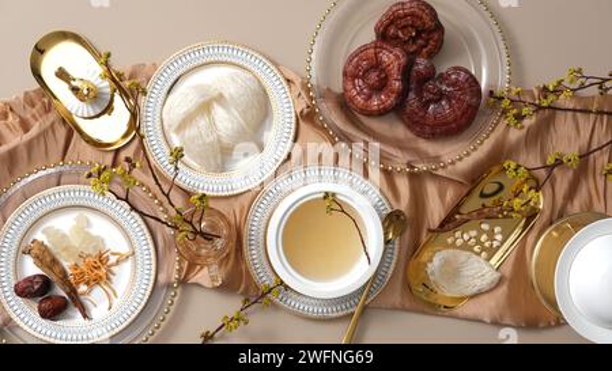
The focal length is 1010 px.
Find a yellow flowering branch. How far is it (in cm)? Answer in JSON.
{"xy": [241, 313], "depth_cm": 152.1}
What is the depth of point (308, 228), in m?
1.49
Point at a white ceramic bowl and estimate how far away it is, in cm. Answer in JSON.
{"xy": [359, 265], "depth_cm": 147.8}
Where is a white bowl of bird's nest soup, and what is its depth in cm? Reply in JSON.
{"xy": [324, 241], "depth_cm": 149.3}
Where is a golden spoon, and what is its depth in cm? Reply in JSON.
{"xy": [389, 234], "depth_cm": 150.5}
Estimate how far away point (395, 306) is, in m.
1.53
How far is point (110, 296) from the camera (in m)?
1.50
